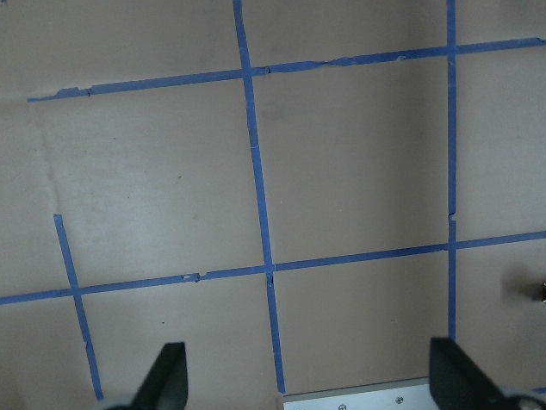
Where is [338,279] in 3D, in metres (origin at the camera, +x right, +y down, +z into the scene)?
(0.085, 0.097, 0.523)

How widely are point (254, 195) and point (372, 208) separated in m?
0.149

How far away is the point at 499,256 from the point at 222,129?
1.289ft

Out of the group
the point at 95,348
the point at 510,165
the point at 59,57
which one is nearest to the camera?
the point at 59,57

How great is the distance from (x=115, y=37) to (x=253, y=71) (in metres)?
0.156

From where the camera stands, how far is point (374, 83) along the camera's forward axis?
0.467 m

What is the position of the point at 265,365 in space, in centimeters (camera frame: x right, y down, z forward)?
(-1.0, 22.0, 54.8)

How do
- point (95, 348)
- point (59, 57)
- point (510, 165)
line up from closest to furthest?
1. point (59, 57)
2. point (510, 165)
3. point (95, 348)

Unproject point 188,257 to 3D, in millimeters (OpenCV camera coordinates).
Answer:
(-107, 67, 507)

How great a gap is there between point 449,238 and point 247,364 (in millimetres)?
318

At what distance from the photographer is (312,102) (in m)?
0.470

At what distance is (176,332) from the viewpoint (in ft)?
1.743

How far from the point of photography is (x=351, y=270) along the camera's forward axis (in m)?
0.521

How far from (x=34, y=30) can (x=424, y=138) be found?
46.2cm

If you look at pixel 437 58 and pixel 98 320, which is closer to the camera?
pixel 437 58

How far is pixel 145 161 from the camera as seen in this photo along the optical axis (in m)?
0.477

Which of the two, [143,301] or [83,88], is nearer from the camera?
[83,88]

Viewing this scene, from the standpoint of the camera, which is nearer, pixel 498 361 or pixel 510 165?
pixel 510 165

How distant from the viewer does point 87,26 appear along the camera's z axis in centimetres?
44.0

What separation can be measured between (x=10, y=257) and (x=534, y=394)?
74.2cm

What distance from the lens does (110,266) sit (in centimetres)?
50.5

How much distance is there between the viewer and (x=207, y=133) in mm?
472

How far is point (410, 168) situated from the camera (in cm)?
49.3
